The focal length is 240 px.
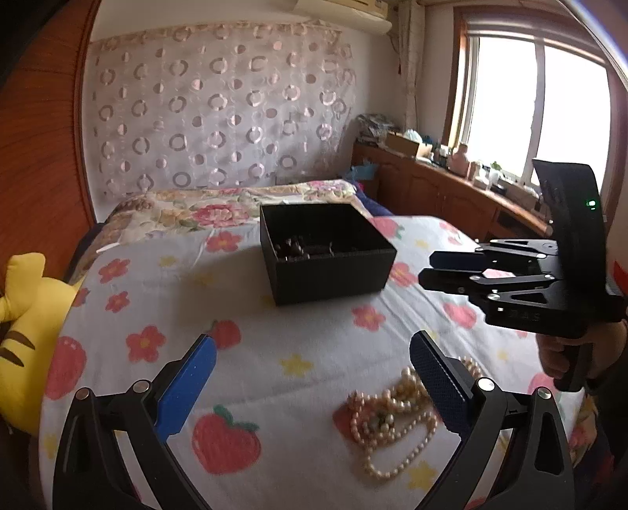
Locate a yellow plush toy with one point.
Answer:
(24,326)

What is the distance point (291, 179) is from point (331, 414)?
2.136m

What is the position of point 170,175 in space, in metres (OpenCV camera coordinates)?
(-1.173, -0.743, 1.619)

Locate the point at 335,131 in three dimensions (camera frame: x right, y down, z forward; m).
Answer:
(0.199, -1.228, 1.937)

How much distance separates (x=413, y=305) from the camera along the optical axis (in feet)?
0.835

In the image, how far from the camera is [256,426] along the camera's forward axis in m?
0.137

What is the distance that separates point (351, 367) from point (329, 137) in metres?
2.162

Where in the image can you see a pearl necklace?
(393, 412)

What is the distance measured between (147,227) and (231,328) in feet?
2.897

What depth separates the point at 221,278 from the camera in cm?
26.2

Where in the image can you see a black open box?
(328, 255)

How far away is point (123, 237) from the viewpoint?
2.312 feet

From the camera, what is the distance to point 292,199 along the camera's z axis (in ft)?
3.973

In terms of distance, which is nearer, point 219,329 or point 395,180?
point 219,329

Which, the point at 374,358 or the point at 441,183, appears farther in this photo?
the point at 441,183

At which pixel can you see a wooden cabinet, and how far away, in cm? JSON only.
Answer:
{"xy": [451, 196], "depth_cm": 129.2}

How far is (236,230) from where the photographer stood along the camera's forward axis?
0.350m

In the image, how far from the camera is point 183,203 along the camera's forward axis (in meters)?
1.052

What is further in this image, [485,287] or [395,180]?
[395,180]

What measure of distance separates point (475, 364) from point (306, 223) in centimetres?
26.7

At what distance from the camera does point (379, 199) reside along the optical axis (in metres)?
1.940
